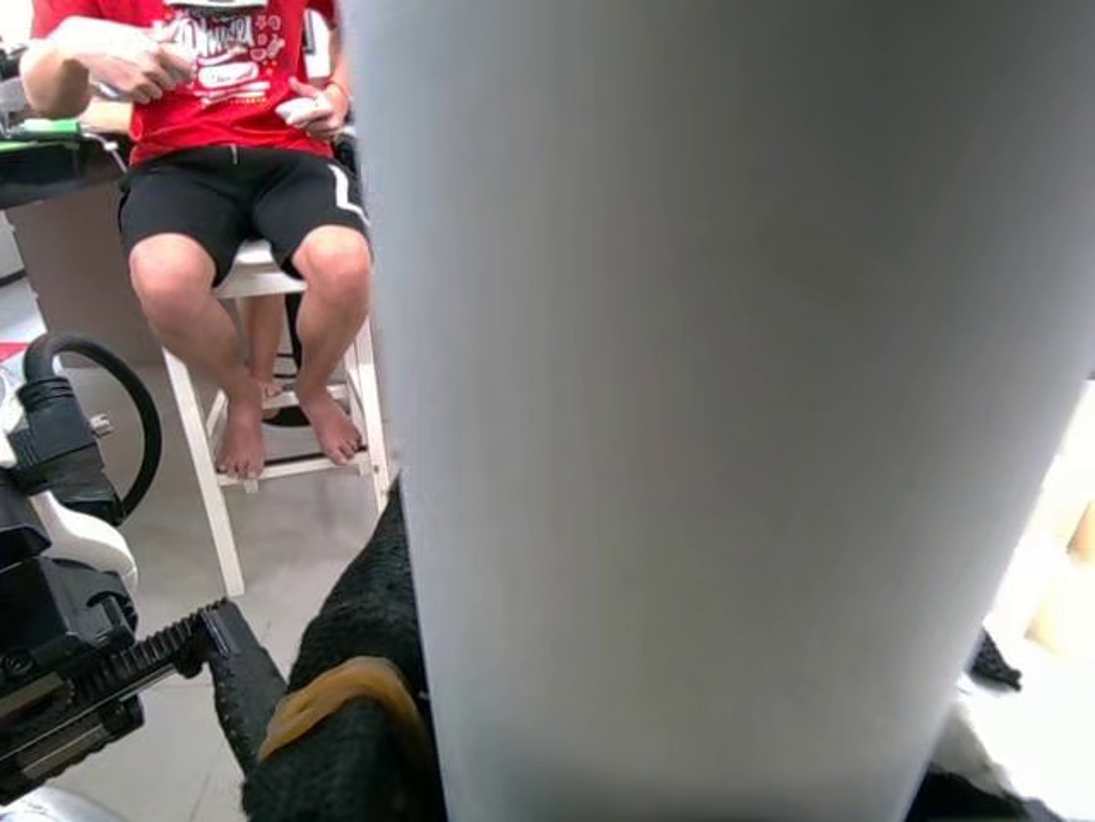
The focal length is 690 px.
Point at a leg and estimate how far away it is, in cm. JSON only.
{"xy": [717, 394], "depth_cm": 4.6}
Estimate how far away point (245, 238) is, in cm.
100.6
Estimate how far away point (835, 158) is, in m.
0.040
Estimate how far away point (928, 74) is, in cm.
3.9
